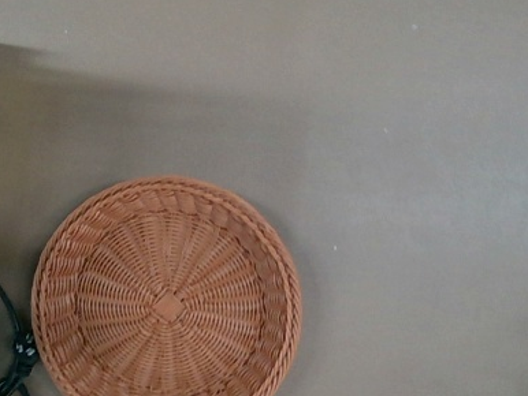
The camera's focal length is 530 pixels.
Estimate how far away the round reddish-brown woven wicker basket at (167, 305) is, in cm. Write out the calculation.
Physical size ≈ 28.9 cm
Opposite edges: (33, 308), (300, 308)
Apparent size = 300 - 33 = 267 px
Depth = focal length × physical size / apparent size = 530 × 28.9 / 267 = 57.4 cm
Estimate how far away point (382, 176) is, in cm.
59.7
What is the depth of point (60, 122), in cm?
60.7
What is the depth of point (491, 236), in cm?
59.9
